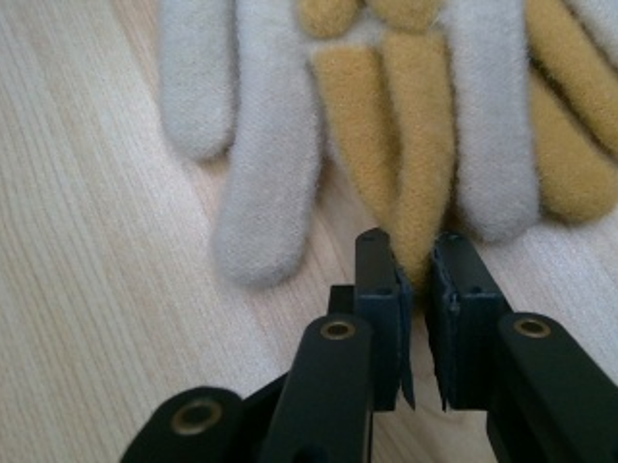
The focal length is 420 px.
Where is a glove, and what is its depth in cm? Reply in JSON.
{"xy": [396, 155], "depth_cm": 9.4}
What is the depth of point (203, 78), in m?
0.118
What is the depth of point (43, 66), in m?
0.128
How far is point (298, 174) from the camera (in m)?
0.112
